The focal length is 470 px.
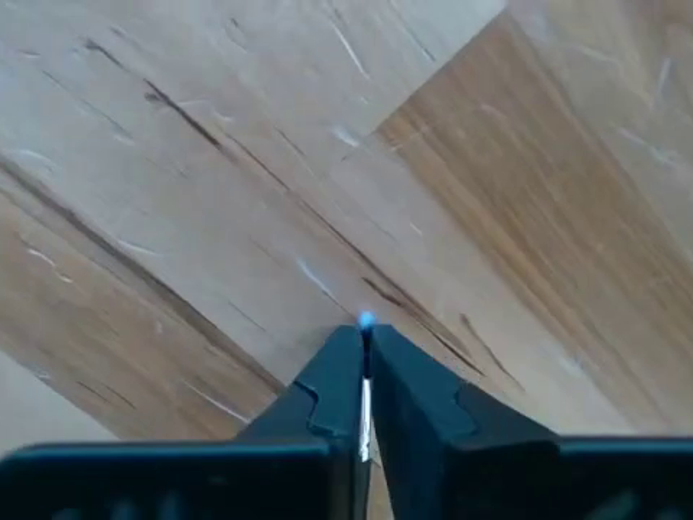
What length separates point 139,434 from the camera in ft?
0.324

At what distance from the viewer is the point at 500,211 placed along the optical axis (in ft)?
0.279

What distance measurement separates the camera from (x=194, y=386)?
0.095 m

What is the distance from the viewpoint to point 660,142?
0.082m

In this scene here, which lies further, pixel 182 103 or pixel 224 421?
pixel 224 421

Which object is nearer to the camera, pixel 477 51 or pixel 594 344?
pixel 477 51

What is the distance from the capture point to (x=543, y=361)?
97 mm

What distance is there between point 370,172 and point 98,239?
2.00 inches

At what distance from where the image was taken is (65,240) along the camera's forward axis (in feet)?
0.274

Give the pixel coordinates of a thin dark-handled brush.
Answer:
(364, 396)

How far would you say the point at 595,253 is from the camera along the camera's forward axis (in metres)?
0.089

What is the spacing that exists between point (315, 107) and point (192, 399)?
0.209 feet

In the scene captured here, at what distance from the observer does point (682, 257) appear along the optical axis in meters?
0.090

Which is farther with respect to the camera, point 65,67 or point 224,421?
point 224,421

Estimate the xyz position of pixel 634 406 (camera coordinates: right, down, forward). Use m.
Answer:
(0.061, 0.031, 0.102)

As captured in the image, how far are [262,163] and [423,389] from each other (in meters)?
0.046

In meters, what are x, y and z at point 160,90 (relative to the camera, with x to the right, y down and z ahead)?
(-0.030, -0.028, 0.075)

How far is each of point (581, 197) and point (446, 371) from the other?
0.129 feet
